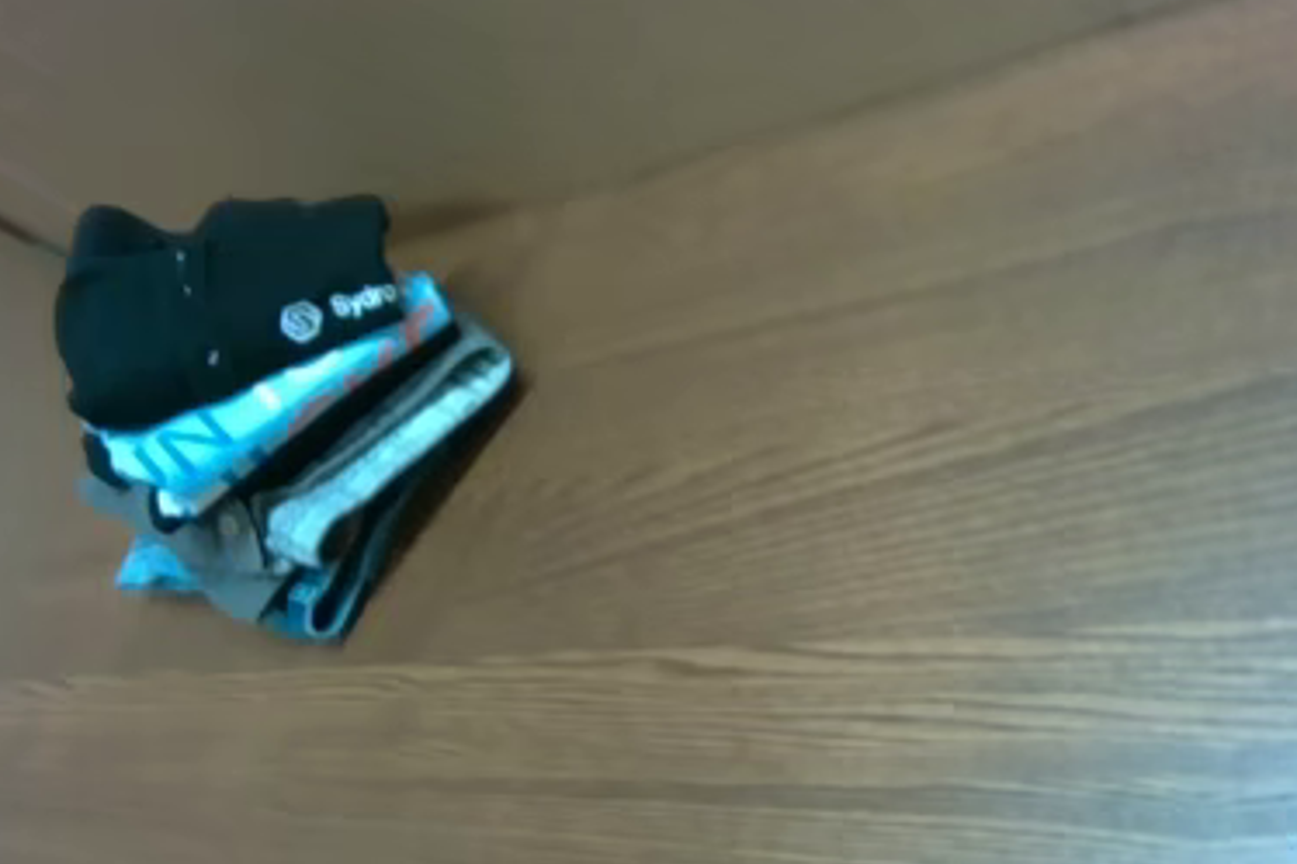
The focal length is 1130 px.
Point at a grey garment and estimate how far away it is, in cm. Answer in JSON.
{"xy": [449, 390], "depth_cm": 73.1}
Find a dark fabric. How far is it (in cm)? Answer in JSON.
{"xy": [171, 300], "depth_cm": 66.0}
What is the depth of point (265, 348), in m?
0.664
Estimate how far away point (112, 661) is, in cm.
87.3
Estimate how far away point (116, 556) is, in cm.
94.0
